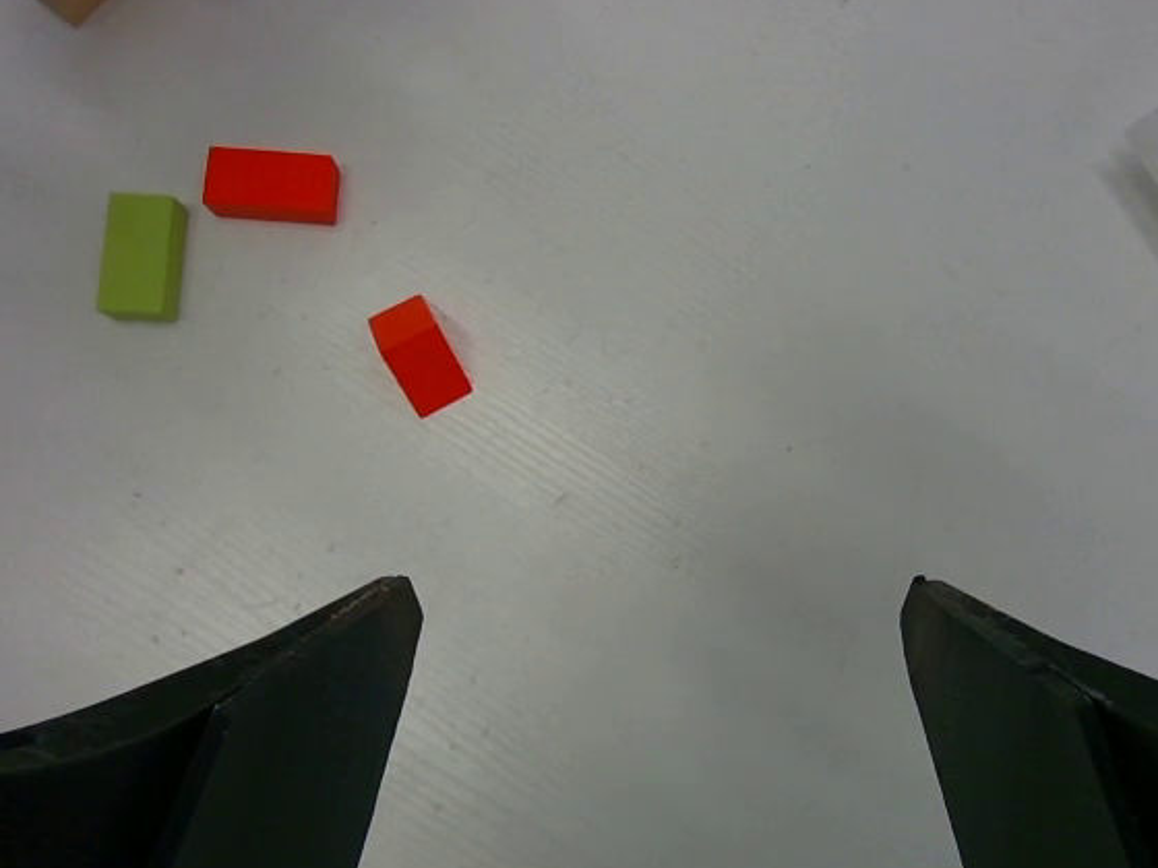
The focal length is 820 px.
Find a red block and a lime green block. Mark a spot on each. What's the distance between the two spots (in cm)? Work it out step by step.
Red block: at (255, 184), depth ≈ 32.8 cm
Lime green block: at (145, 222), depth ≈ 32.3 cm
Offset in the image plane ≈ 4.5 cm
Depth offset = 32.8 - 32.3 = 0.5 cm
Total distance = √(offset in the image plane² + depth offset²) = √(4.5² + 0.5²) = 4.5 cm
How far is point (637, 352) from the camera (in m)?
0.344
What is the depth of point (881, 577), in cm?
34.0
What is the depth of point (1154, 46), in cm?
38.1
